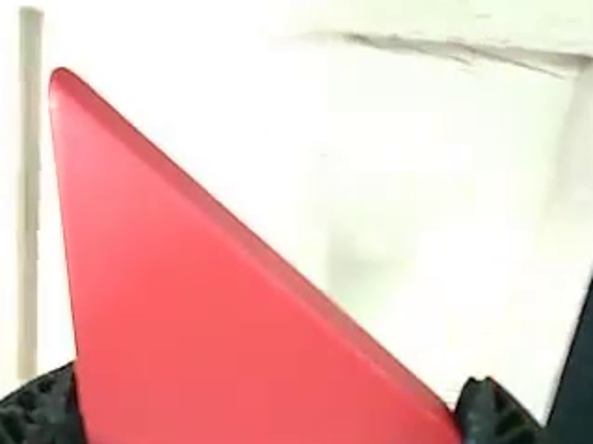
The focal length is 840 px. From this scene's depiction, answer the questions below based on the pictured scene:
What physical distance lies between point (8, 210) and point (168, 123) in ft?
0.124

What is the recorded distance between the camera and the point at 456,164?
0.172 meters

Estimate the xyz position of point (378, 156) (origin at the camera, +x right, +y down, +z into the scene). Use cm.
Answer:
(1.6, -1.3, 17.0)

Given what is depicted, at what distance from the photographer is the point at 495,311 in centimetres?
18.3

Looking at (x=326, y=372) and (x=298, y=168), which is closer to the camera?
(x=326, y=372)

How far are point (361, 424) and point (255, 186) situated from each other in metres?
0.068

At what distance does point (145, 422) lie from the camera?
0.113 m

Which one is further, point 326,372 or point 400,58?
point 400,58

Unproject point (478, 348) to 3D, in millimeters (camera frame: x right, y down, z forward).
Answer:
(38, 27, 187)

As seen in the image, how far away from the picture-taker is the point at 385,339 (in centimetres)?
18.5

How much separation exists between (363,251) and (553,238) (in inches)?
1.42

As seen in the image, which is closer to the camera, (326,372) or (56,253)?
(326,372)

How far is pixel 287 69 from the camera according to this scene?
0.534ft

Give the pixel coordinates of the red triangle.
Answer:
[216, 402]

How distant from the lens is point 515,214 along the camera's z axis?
0.577 feet

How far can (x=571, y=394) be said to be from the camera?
19.3cm

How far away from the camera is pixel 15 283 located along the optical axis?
0.173 m

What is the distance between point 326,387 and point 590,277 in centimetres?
9.0
